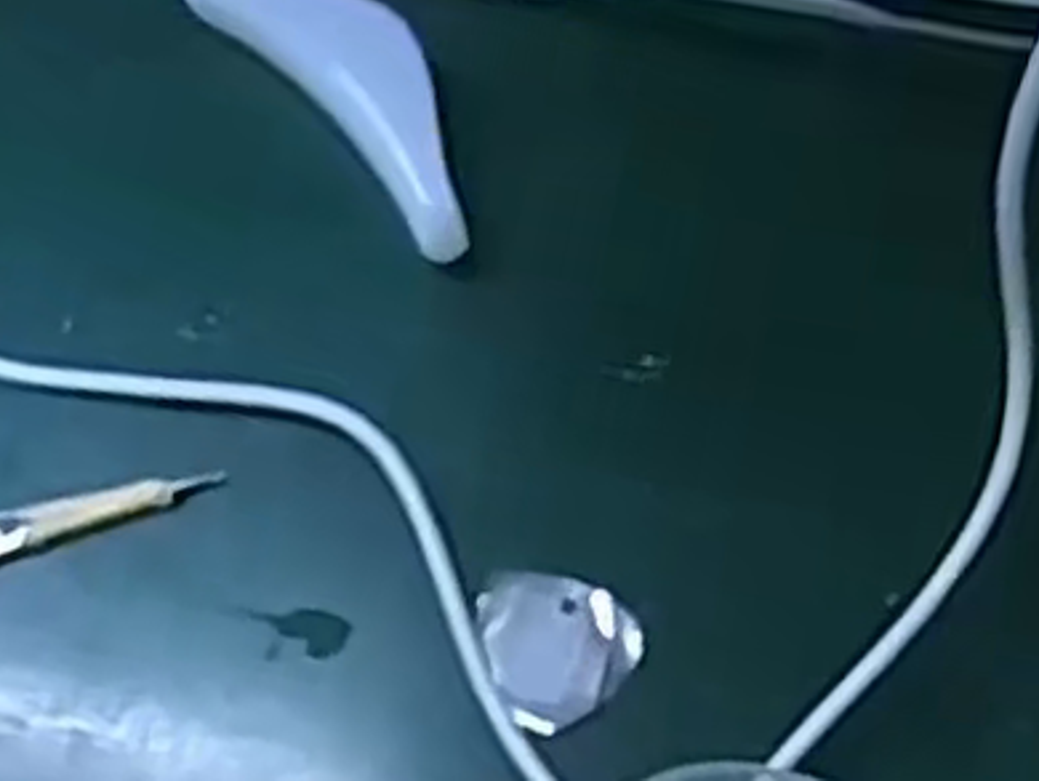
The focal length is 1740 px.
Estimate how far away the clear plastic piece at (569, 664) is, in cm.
33.1
